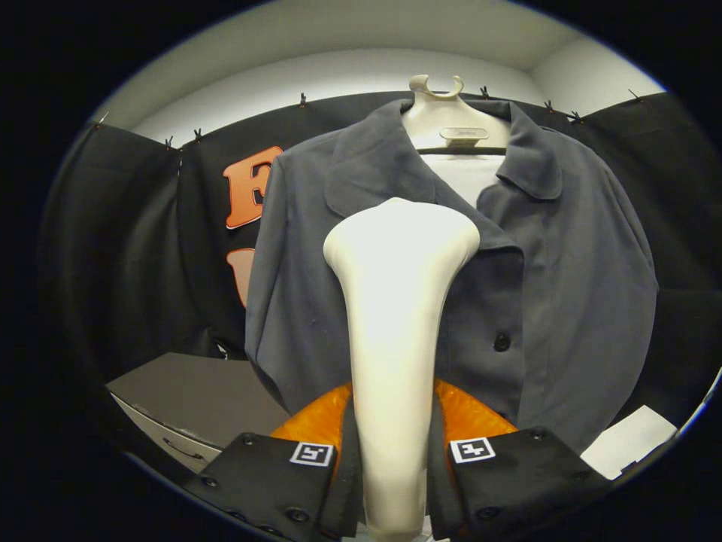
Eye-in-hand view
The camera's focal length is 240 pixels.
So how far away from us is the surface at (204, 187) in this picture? roughly 82.0 cm
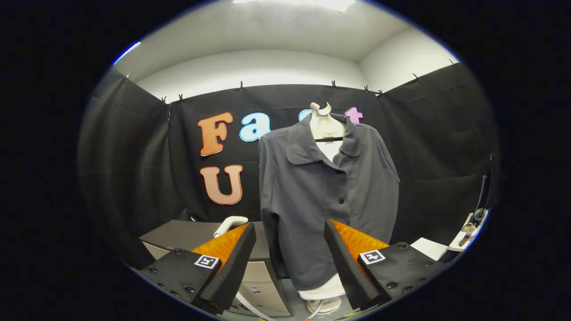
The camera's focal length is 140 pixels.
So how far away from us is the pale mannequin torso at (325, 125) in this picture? roughly 41.8 cm
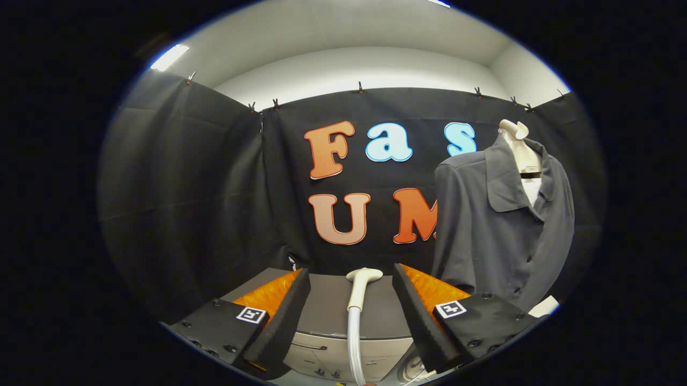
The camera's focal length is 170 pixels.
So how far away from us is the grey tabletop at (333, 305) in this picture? roughly 36.7 cm
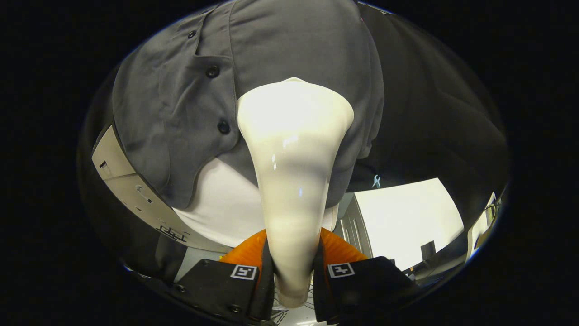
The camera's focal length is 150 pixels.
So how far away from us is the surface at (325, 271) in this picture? roughly 6.2 cm
